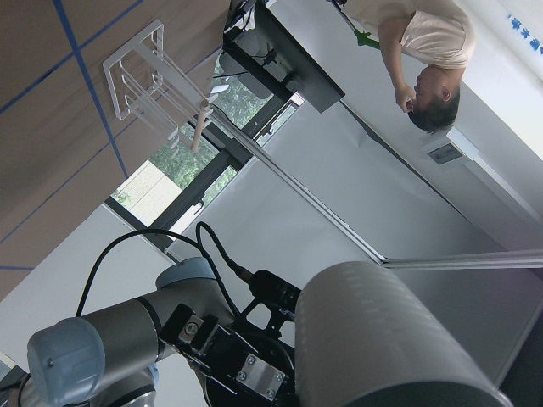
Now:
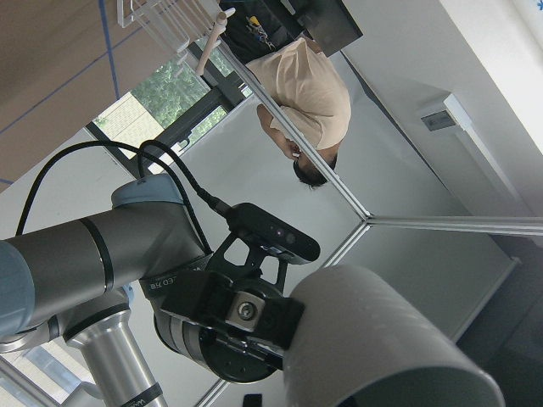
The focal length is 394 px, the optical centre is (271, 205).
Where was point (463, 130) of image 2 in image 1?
[471, 160]
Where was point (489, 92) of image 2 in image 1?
[489, 121]
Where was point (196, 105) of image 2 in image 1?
[209, 165]
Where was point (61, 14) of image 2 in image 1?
[62, 121]
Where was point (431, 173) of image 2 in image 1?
[447, 205]
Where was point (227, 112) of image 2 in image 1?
[237, 171]
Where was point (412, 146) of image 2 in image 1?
[424, 180]
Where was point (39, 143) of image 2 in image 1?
[55, 230]
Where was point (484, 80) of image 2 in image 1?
[482, 111]
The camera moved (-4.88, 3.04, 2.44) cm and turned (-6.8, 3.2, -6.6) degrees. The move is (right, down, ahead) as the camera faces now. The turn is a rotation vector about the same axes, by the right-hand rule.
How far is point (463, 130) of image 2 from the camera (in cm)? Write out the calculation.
Match in image 1: (471, 160)
Lens distortion: small
Without the rotation = (471, 160) rotated by (6.8, -3.2, 6.6) degrees = (454, 136)
Parallax in x = 454 - 463 = -9 px, too small to triangulate
Estimated depth ≈ 248.4 cm
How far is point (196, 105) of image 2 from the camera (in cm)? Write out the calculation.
Match in image 1: (209, 165)
Lens distortion: small
Without the rotation = (209, 165) rotated by (6.8, -3.2, 6.6) degrees = (193, 108)
Parallax in x = 193 - 196 = -3 px, too small to triangulate
Estimated depth ≈ 268.5 cm
